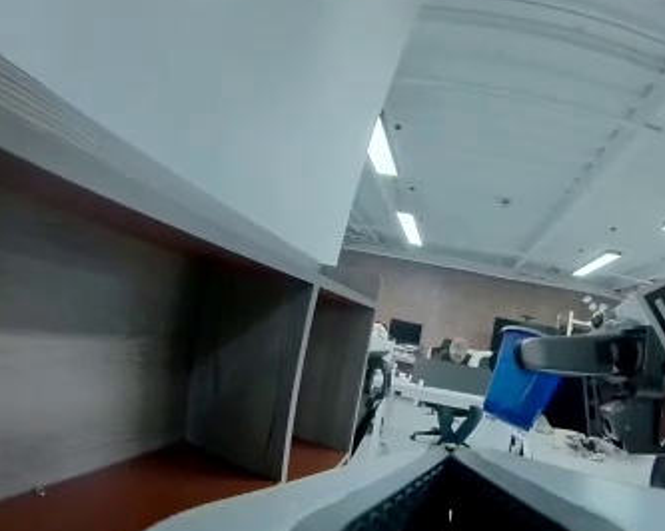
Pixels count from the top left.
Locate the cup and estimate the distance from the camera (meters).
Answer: (520, 388), 0.20 m
